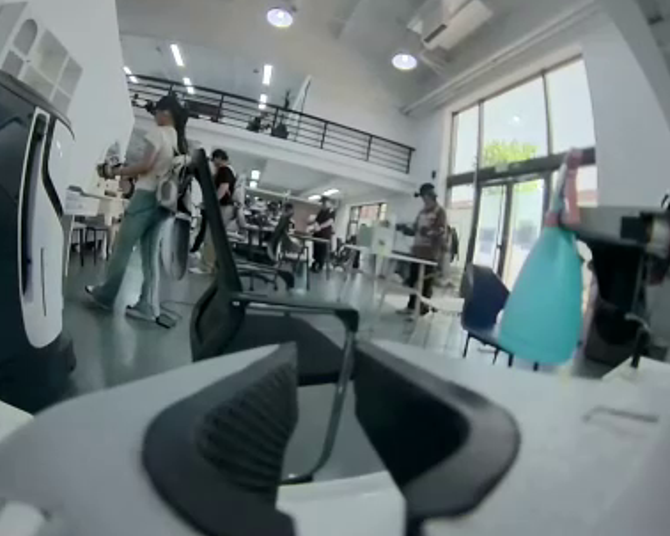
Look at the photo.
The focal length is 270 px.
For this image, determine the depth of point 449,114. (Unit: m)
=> roughly 5.243 m
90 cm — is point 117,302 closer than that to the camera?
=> no
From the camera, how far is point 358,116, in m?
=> roughly 5.614 m
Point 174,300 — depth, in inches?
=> roughly 82.2 in
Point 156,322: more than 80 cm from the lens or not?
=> yes
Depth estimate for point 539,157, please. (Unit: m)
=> roughly 3.655 m
